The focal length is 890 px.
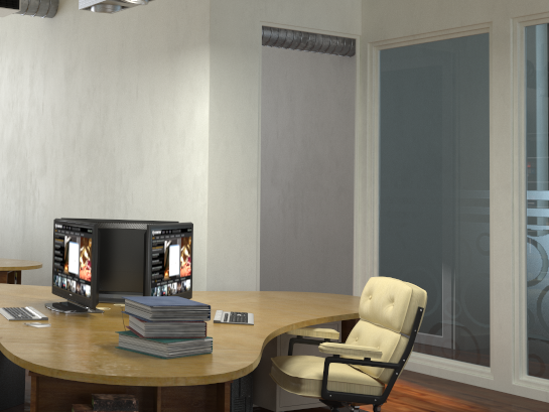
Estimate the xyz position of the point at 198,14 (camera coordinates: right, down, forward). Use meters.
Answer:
(-0.63, -1.66, 7.74)

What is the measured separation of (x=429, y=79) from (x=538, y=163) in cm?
126

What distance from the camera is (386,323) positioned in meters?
5.40

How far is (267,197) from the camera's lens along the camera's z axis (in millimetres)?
14210

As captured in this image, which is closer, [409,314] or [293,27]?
[409,314]

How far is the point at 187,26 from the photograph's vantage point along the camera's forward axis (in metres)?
7.86

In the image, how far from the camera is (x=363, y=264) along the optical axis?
880cm

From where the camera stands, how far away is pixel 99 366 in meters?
3.78

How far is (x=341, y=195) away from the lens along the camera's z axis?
1305 centimetres

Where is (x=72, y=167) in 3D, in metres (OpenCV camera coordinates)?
(-2.14, -0.40, 9.42)

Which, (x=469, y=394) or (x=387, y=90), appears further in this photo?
(x=387, y=90)

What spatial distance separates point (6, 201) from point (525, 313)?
6008mm

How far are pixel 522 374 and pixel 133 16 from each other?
4.53 m

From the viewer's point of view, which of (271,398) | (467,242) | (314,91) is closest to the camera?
(271,398)

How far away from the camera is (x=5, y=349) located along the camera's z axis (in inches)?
159

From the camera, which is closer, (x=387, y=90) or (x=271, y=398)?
(x=271, y=398)

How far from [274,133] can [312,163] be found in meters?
0.95

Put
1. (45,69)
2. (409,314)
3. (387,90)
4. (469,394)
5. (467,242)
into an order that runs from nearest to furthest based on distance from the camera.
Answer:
(409,314) < (469,394) < (467,242) < (387,90) < (45,69)

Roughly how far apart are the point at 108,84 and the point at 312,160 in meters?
5.12

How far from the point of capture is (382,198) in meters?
8.73

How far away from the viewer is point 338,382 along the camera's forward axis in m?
5.16

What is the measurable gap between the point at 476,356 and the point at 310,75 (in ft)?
21.1

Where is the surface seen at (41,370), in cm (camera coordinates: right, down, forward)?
(-96, 70, 370)
